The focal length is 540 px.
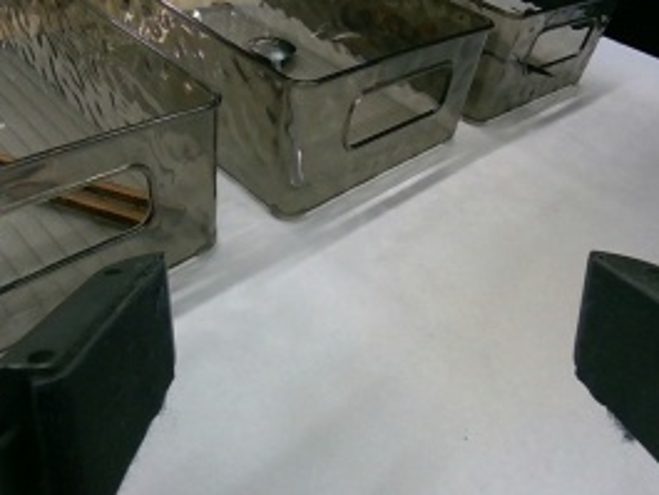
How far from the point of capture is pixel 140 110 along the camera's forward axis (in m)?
0.258

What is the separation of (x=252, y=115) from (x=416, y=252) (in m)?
0.104

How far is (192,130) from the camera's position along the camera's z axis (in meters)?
0.201

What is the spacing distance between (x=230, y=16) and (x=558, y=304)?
0.360 m

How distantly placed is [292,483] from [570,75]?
1.259 ft

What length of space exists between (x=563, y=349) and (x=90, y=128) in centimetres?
27.5

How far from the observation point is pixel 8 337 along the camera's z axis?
19.5 cm

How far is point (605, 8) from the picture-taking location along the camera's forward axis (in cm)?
38.9

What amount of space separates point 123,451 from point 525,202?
28.3 centimetres

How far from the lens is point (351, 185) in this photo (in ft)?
0.967

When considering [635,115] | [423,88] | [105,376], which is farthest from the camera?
[635,115]

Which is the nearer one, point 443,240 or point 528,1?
point 443,240

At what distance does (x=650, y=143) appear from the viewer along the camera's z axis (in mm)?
388

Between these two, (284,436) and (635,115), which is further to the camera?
(635,115)

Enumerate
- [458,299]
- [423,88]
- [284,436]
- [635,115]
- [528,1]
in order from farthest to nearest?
[528,1]
[635,115]
[423,88]
[458,299]
[284,436]

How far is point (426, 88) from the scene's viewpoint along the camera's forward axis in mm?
350

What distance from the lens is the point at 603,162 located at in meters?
0.360

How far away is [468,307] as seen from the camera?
24.7 cm

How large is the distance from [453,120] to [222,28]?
8.53 inches

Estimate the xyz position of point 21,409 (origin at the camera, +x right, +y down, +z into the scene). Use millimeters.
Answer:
(-37, 19, 64)

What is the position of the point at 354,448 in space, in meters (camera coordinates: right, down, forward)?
(0.009, 0.071, 0.191)

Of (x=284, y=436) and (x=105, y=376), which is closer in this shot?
(x=105, y=376)

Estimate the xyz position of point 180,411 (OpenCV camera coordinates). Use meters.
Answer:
(-0.053, 0.059, 0.193)
